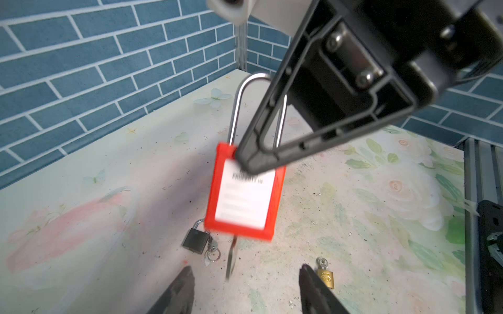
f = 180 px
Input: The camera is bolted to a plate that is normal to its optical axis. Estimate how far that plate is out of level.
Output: Approx. 45 degrees.
